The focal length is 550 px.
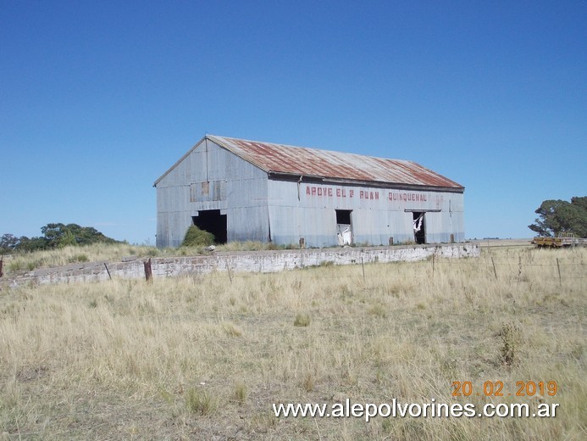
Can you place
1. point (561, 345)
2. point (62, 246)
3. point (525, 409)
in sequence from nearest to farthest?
point (525, 409) < point (561, 345) < point (62, 246)

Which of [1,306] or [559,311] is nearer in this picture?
[559,311]

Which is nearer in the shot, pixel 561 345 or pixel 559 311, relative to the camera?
pixel 561 345

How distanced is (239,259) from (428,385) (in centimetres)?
1622

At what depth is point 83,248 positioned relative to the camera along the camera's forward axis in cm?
2650

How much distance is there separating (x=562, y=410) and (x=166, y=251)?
22.6 meters

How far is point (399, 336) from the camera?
9.78m

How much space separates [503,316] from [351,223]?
813 inches

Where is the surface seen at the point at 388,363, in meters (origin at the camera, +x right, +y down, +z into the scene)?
(1.39, 2.09, 8.03)

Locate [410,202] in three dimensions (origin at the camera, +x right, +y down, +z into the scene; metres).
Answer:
(7.82, -1.22, 36.69)

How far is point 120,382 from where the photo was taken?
741 cm

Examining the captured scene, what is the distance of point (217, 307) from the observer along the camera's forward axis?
45.6 feet

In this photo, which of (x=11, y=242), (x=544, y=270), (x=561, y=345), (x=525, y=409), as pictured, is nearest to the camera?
(x=525, y=409)

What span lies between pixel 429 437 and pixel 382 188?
98.0 ft

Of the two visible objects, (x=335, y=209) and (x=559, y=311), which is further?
(x=335, y=209)

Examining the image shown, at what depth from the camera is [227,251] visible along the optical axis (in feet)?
84.3

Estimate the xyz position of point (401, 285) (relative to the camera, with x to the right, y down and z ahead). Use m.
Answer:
(3.09, 1.85, 15.66)

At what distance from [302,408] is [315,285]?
10.00 meters

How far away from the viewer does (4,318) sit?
12.3 metres

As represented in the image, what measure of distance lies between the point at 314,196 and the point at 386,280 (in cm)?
1379

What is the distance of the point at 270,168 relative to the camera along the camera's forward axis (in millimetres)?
27688

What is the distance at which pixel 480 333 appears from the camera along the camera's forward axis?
9984 mm

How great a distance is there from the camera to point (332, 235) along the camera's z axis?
3072 centimetres
